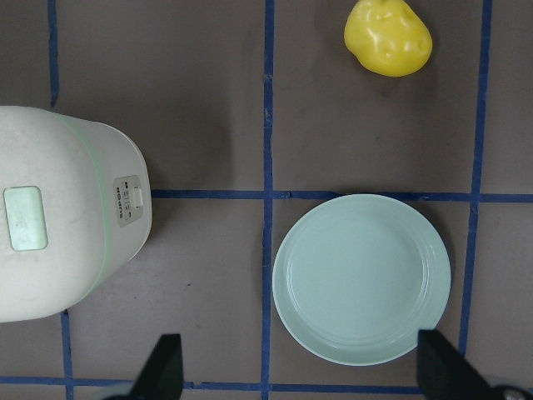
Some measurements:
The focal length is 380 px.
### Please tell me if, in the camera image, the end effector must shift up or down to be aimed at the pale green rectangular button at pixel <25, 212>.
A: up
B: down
A

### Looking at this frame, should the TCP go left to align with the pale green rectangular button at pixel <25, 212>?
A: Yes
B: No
A

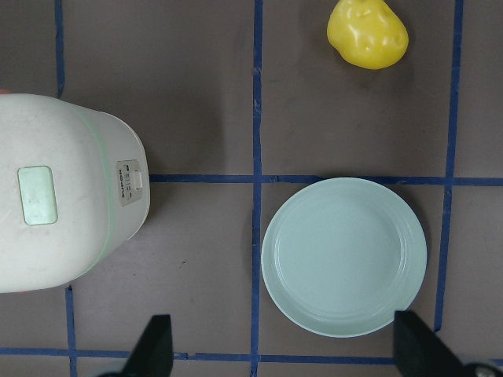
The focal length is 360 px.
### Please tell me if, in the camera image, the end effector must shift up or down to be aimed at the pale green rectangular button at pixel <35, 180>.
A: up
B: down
A

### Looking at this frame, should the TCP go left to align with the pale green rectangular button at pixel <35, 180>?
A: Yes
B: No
A

